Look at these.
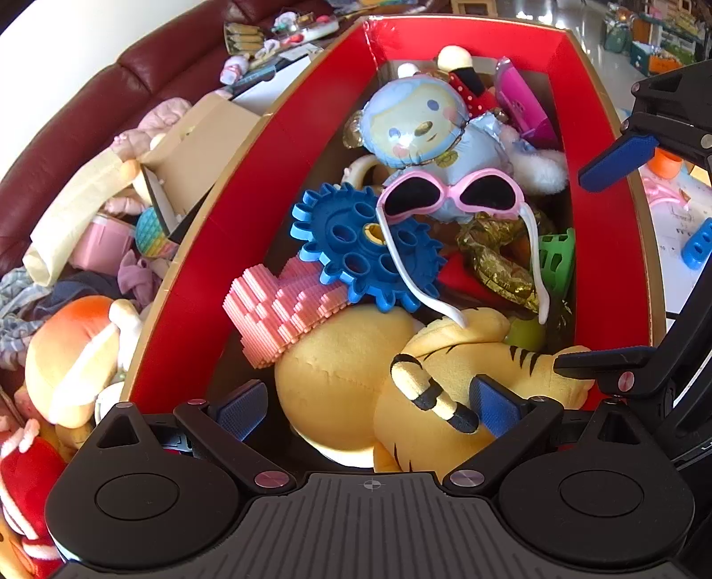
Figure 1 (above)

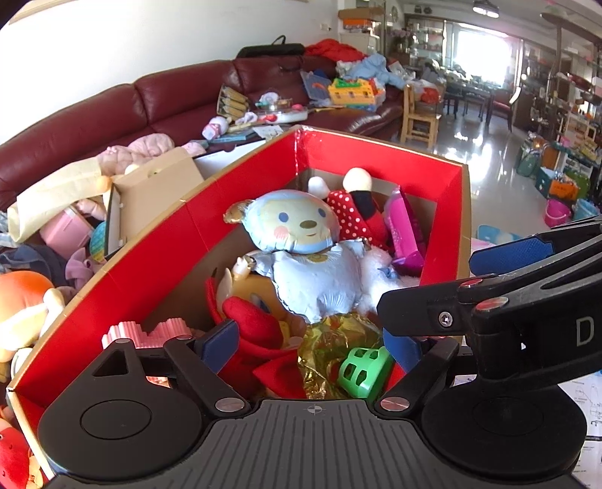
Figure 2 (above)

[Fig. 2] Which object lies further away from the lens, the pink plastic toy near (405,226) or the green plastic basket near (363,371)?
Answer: The pink plastic toy.
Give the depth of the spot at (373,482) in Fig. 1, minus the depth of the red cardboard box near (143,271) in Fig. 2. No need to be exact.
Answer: -0.16 metres.
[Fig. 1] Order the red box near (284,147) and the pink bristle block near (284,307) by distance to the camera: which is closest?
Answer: The pink bristle block.
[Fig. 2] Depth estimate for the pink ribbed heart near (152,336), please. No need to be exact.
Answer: Around 0.21 metres.
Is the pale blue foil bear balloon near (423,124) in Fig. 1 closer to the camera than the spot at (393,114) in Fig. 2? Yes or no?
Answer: Yes.
